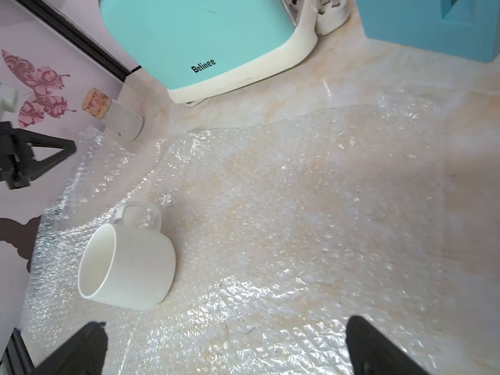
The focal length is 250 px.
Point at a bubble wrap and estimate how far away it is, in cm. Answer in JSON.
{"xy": [302, 228], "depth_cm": 24.1}
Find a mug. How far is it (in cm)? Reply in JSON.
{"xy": [129, 266], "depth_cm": 27.8}
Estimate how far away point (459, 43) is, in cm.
19.5
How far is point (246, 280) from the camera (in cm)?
25.9
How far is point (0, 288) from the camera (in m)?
0.620
